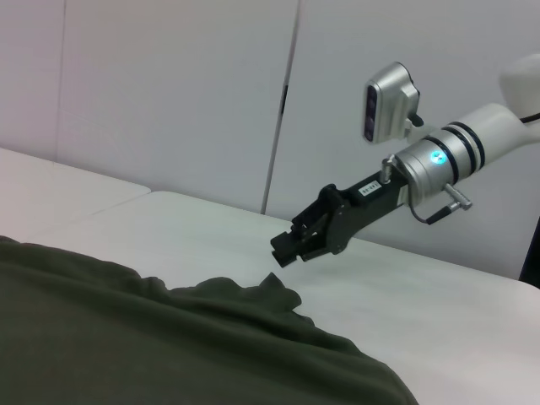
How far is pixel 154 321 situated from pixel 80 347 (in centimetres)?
6.6

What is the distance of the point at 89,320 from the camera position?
420mm

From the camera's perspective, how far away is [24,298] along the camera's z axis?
0.44 m

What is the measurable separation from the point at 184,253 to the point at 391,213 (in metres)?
0.33

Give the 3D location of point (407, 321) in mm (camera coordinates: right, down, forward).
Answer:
(148, 120, 536)

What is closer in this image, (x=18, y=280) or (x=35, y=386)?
(x=35, y=386)

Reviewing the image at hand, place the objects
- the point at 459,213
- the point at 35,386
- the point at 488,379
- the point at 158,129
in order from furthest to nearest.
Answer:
the point at 158,129
the point at 459,213
the point at 488,379
the point at 35,386

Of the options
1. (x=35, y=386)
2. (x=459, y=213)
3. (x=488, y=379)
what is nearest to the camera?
(x=35, y=386)

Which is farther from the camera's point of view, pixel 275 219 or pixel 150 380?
pixel 275 219

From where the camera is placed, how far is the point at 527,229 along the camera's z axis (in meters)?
0.72

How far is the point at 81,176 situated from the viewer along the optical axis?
85.2cm

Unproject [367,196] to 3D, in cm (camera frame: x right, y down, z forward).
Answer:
(10.1, -1.0, 50.3)

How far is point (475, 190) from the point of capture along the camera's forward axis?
72.6cm

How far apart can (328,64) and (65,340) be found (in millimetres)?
516

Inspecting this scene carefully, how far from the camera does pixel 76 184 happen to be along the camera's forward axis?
0.80 metres

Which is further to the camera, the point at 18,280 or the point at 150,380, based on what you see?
the point at 18,280

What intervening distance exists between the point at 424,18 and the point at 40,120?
2.118 ft

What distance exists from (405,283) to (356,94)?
0.27 metres

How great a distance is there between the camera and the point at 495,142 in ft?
1.68

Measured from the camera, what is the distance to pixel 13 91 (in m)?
0.90

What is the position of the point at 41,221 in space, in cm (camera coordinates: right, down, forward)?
(-27.0, 1.9, 63.0)

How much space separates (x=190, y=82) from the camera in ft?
2.63

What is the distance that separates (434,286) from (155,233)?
0.36 meters
